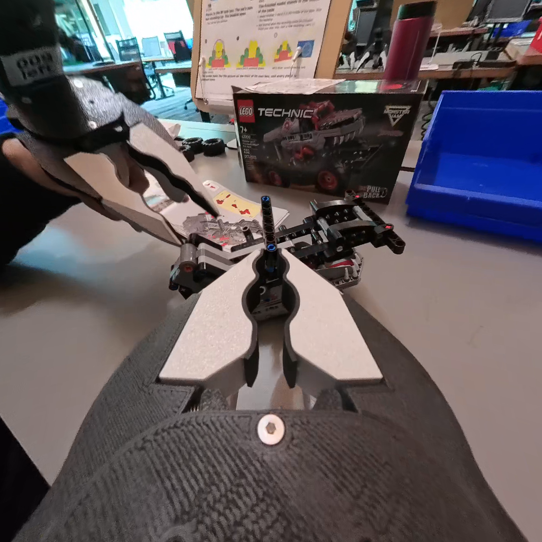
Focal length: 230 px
What is the depth value of point x=539, y=310? (Unit: millimetres)

approx. 215 mm

Tell me the distance between the camera and point x=458, y=35. (Unit: millimetres)

approx. 2541 mm

Camera distance of point x=73, y=506? (Unit: millimetres)

approx. 40 mm

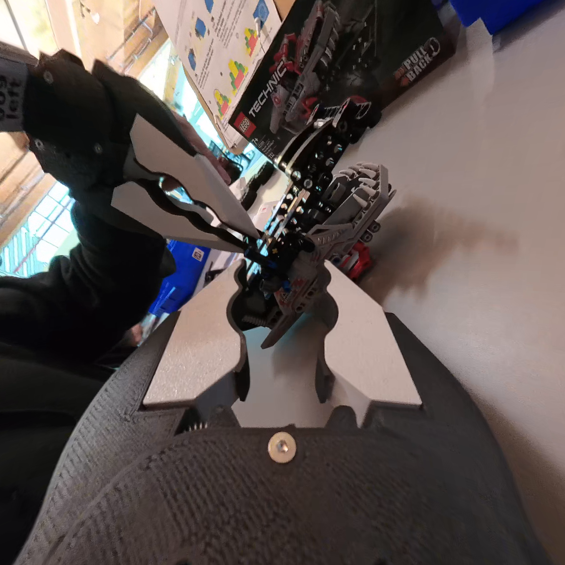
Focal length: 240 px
What is the depth value of point x=63, y=197? (Unit: millimetres)

approx. 4918 mm

Tell me the distance between the camera and point x=126, y=32. (Unit: millimetres)

approx. 4560 mm

Camera distance of point x=321, y=481? (Unit: millimetres)

approx. 45 mm

